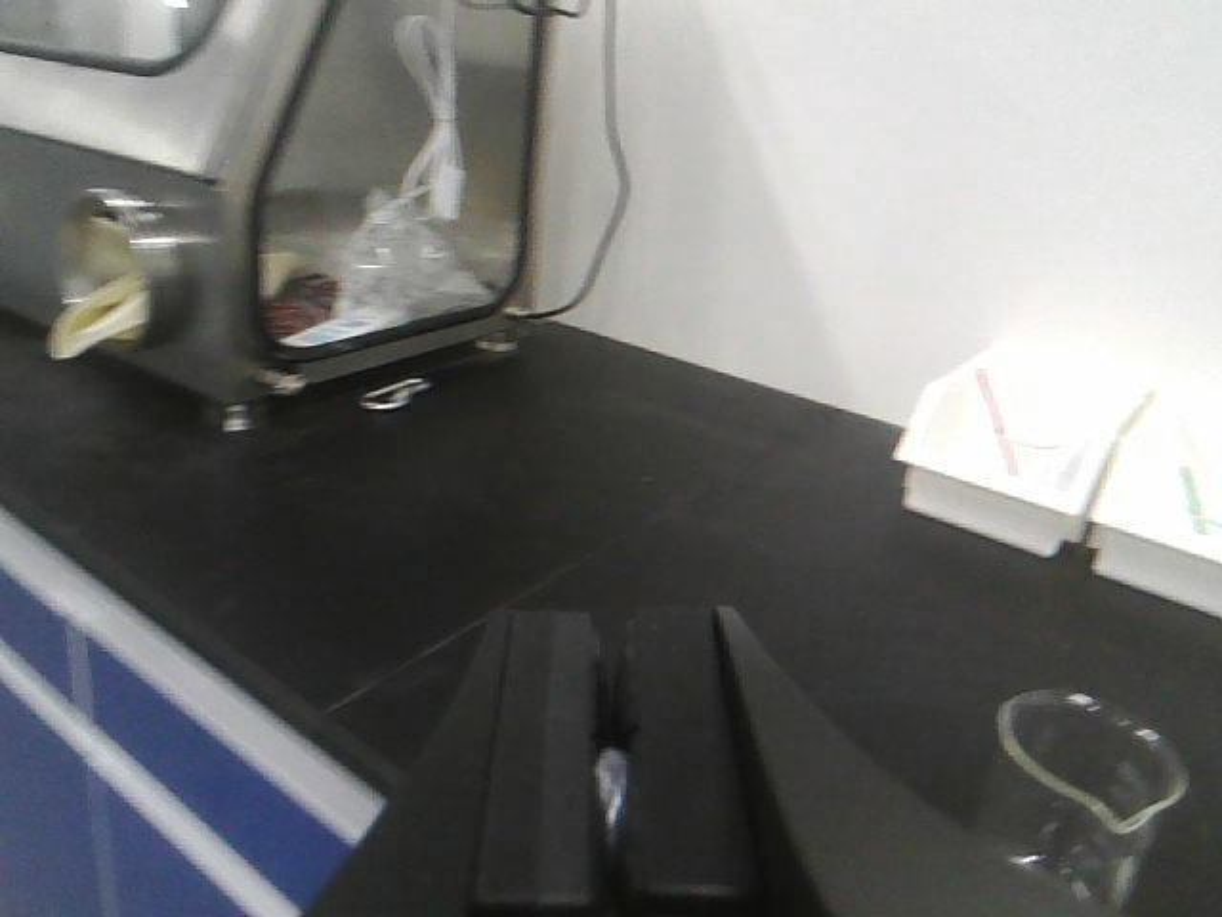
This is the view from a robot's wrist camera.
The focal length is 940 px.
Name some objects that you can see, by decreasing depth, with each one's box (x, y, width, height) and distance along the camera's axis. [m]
1. small silver metal object: [475, 331, 44, 22], 1.150 m
2. black cable: [510, 0, 122, 321], 1.139 m
3. clear plastic bag: [336, 195, 153, 132], 0.998 m
4. small silver metal object: [359, 376, 73, 35], 0.972 m
5. white cable: [393, 0, 73, 220], 0.939 m
6. small silver metal object: [221, 403, 33, 31], 0.865 m
7. small silver metal object: [254, 367, 53, 30], 0.864 m
8. white paper box: [895, 348, 254, 208], 0.828 m
9. silver metal machine: [0, 0, 546, 405], 0.787 m
10. white paper box: [1092, 397, 130, 220], 0.718 m
11. clear glass cup: [978, 690, 212, 217], 0.413 m

